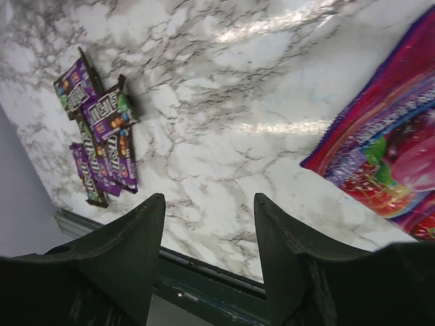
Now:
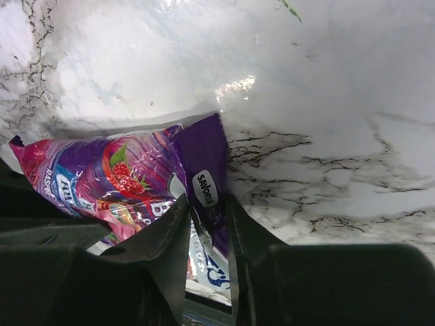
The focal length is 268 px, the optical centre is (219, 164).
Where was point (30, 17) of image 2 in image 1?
[292, 43]
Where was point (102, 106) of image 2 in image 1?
[304, 106]
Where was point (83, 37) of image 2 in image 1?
[330, 63]
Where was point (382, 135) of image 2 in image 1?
out of view
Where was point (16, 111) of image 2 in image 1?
[204, 96]
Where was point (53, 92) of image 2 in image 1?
[263, 89]
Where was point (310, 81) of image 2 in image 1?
out of view
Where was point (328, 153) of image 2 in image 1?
out of view
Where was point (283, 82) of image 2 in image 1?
out of view
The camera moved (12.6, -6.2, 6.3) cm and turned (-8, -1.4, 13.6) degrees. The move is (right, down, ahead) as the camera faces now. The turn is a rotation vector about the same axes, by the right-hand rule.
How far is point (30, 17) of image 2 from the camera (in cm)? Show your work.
Match in image 1: (292, 43)
Lens distortion: small
With the camera's turn undone = (292, 43) rotated by (8, 1.4, -13.6) degrees = (267, -22)
Disparity in x = 267 - 30 = 237 px
Pixels from centre = 267 - 219 = 48 px
Depth = (focal length * move right - pixels from centre * move ahead) / disparity = (268 * 12.6 - 48 * 6.3) / 237 = (3376.8 - 302.4) / 237 = 3074.4 / 237 = 13.0 cm
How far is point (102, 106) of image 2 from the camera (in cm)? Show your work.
Match in image 1: (304, 106)
Lens distortion: small
With the camera's turn undone = (304, 106) rotated by (8, 1.4, -13.6) degrees = (294, 44)
Disparity in x = 294 - 102 = 192 px
Pixels from centre = 294 - 219 = 75 px
Depth = (focal length * move right - pixels from centre * move ahead) / disparity = (268 * 12.6 - 75 * 6.3) / 192 = (3376.8 - 472.5) / 192 = 2904.3 / 192 = 15.1 cm
